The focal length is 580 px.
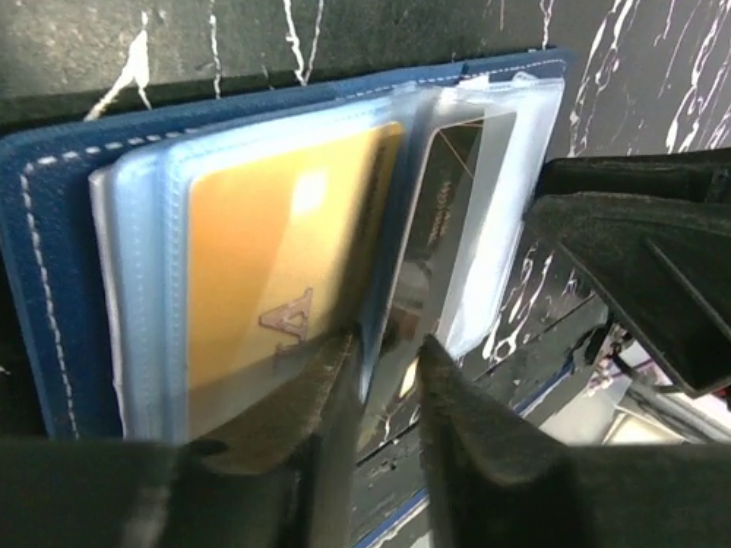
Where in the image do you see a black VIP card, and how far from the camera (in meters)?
[442,214], 0.141 meters

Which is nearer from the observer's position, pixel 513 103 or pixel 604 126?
pixel 513 103

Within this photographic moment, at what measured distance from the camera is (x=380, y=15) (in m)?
0.113

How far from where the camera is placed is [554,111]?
171 mm

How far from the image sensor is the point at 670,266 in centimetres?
16.9

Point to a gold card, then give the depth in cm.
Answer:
(272, 255), 10.8 cm

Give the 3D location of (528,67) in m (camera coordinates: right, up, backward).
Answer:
(0.047, 0.059, -0.161)

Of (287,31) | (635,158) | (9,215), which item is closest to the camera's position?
(9,215)

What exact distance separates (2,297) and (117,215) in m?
0.024

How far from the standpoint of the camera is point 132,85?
8.5 cm

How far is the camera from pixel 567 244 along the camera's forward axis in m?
0.182

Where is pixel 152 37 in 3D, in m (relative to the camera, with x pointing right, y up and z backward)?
(-0.031, 0.034, -0.083)

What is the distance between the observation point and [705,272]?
0.167m

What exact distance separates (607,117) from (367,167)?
0.504 ft

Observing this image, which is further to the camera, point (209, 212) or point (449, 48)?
point (449, 48)

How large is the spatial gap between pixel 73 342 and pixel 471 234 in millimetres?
108

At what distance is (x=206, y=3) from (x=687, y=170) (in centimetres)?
15.3

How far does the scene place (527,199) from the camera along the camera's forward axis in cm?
18.6

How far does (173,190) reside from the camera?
0.277ft
